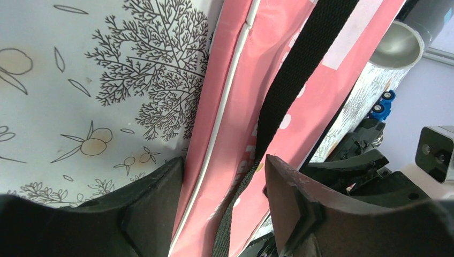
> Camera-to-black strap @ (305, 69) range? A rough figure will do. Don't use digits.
thirteen centimetres
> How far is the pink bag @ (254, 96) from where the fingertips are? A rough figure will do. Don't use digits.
five centimetres
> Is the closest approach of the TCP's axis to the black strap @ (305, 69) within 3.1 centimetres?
no
